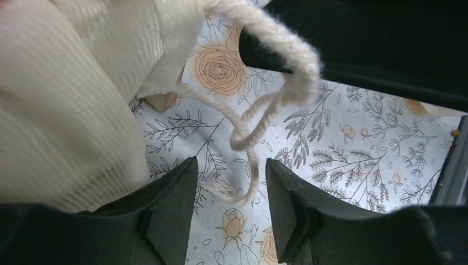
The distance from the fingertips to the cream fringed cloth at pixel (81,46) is 0.11 m.
